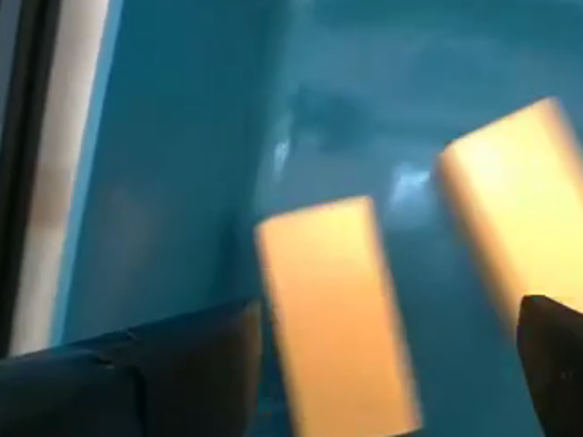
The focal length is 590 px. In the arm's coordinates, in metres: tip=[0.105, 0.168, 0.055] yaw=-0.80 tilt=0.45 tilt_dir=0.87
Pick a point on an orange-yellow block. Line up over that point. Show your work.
Orange-yellow block: at (351, 391)
Going straight down, the gripper lands at: (384, 316)
Gap right in the image ≈ -0.008 m
Gap up in the image ≈ -0.017 m
Image right, in the arm's axes = (cos(yaw), sin(yaw)) = (cos(-0.80), sin(-0.80)) = (0.697, -0.717)
Image up, in the arm's axes = (-sin(yaw), cos(yaw)) = (0.717, 0.697)
Move = gap right × image right + gap up × image up = -0.008 × (0.697, -0.717) + (-0.017) × (0.717, 0.697) = (-0.018, -0.006) m
New position = tip + move = (0.105, 0.168) + (-0.018, -0.006) = (0.087, 0.162) m
Length of the move = √((-0.018)² + (-0.006)²) = 0.019 m
Already lined up (within 0.02 m)? 0.019 < 0.02, so yes
